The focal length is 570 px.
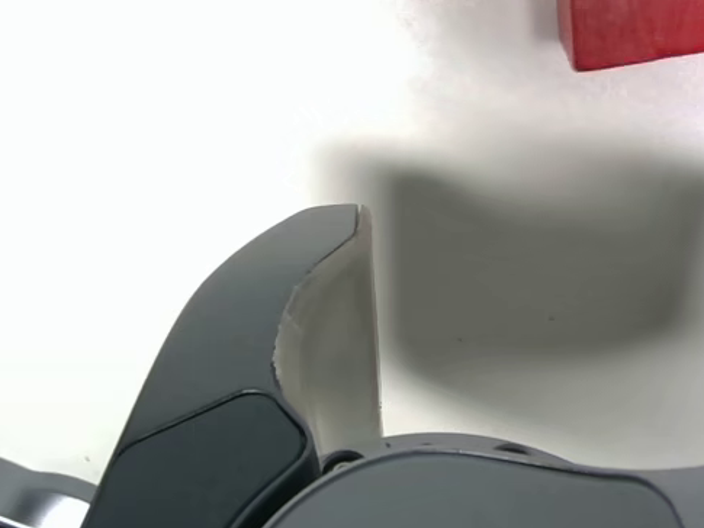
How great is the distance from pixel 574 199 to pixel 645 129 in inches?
1.08

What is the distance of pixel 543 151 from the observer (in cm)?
16.6

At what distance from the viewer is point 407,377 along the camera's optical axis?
22.3cm

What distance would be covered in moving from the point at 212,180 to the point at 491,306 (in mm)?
106

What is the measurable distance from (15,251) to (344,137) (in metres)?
0.151

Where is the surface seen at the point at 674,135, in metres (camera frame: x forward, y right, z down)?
(0.155, 0.090, -0.036)

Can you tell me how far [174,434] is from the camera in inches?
2.79

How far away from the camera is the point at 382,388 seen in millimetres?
227

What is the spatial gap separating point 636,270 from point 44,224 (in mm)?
217

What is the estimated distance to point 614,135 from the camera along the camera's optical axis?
0.159 meters

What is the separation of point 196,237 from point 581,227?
0.438 ft

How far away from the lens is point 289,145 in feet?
0.601

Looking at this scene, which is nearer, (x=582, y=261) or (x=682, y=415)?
(x=582, y=261)

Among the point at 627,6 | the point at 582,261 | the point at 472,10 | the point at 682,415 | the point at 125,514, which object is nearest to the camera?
the point at 125,514

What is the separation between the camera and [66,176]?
0.209m

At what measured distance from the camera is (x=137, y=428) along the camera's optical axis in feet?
0.237

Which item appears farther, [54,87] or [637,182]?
[54,87]

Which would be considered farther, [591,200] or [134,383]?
[134,383]

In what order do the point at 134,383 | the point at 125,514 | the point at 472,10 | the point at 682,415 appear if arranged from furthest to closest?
the point at 134,383 → the point at 682,415 → the point at 472,10 → the point at 125,514

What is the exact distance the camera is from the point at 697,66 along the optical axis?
0.477ft

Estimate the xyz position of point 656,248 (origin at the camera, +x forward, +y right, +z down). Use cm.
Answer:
(17.3, 9.5, -0.5)

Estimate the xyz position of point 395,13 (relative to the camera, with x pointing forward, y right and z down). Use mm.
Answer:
(156, 12, -69)

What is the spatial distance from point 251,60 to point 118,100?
51 mm
